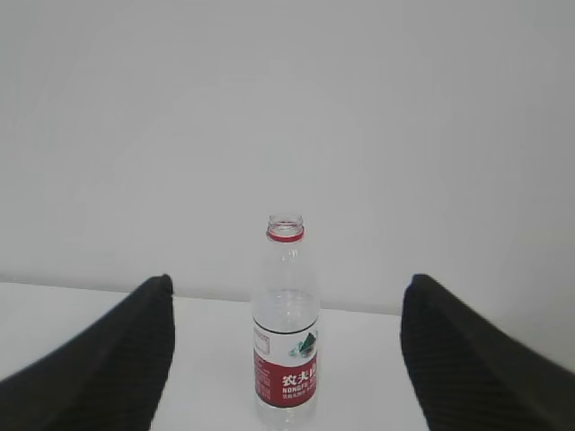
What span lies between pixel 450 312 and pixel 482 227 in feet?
1.605

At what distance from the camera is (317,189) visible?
0.552 meters

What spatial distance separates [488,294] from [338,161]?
269 mm

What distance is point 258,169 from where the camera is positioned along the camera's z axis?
0.552m

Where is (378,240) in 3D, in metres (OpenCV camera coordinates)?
(0.115, 0.053, 0.571)

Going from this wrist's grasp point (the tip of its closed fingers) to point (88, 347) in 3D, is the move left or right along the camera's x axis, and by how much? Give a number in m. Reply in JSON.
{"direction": "left", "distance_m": 0.036}

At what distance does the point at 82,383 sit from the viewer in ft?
0.231

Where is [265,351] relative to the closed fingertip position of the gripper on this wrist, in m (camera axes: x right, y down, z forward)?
(-0.021, 0.112, 0.276)

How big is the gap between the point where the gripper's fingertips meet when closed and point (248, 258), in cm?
49.7

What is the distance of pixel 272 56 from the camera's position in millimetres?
491

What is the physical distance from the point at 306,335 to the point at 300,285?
0.150ft

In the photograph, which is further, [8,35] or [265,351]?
[8,35]

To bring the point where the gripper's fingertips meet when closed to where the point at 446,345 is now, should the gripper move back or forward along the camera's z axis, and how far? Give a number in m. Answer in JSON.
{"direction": "back", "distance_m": 0.028}

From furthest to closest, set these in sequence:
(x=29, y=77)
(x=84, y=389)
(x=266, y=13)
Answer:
(x=29, y=77) → (x=266, y=13) → (x=84, y=389)

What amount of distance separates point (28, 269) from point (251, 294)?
1.146ft

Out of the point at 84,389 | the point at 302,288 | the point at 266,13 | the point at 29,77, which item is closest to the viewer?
the point at 84,389

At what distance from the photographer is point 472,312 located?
9.7cm

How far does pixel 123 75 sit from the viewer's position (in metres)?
0.526

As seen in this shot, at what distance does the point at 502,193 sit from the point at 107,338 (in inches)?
20.50

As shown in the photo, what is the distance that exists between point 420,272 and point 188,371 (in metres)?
0.314

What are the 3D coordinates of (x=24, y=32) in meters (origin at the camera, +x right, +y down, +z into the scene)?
(-0.311, -0.195, 0.522)

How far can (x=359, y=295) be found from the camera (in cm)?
61.3

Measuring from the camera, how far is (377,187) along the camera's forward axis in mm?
540

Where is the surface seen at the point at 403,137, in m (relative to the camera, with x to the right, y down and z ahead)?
(0.132, -0.071, 0.509)

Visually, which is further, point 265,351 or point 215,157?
point 215,157

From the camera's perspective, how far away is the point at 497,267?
22.12 inches
